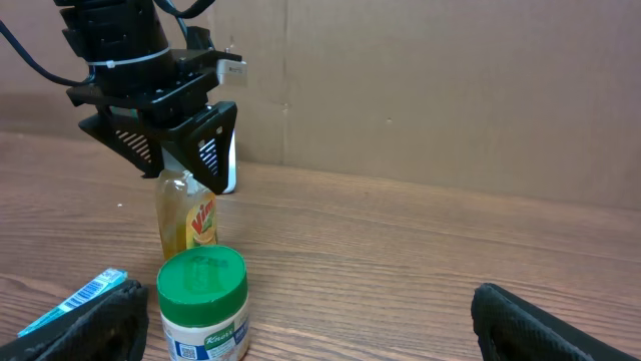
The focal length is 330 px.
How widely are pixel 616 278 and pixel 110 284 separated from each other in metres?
0.567

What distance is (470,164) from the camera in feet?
1.940

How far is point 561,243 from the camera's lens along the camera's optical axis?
469mm

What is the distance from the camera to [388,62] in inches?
21.59

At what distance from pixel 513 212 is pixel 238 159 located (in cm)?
51.9

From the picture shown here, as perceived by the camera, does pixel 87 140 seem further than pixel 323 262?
Yes

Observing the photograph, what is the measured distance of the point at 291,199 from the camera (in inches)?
21.13

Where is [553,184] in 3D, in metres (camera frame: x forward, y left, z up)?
(0.578, -0.423, -0.009)

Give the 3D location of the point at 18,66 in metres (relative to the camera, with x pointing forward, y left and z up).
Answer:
(0.697, 0.647, 0.243)

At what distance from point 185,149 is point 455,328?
297 millimetres

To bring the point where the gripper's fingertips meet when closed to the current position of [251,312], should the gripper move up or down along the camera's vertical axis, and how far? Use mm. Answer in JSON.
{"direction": "down", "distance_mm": 97}

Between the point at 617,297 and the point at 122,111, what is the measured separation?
53.9 cm

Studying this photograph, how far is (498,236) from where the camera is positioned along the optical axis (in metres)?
0.474

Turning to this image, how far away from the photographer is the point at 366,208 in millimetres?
527

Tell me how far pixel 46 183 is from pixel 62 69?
11.56 inches

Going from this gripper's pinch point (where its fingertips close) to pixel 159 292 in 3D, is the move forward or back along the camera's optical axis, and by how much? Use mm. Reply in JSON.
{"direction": "forward", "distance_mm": 134}

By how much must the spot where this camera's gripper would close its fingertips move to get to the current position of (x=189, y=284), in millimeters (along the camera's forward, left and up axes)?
(142, 93, -42)

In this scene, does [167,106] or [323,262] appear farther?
[323,262]

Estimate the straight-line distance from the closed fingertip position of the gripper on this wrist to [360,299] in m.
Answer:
0.272

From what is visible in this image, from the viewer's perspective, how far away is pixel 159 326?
11.80 inches

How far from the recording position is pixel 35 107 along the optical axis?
73.0cm

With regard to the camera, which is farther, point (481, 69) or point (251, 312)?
point (481, 69)

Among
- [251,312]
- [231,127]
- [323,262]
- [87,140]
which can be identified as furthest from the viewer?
[87,140]

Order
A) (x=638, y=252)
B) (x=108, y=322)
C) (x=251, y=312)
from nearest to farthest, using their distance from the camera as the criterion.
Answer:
(x=108, y=322)
(x=251, y=312)
(x=638, y=252)

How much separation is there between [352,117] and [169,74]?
0.401 m

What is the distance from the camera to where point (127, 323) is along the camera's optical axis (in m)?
0.086

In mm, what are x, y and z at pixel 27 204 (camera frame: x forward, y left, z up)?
(473, 426, -37)
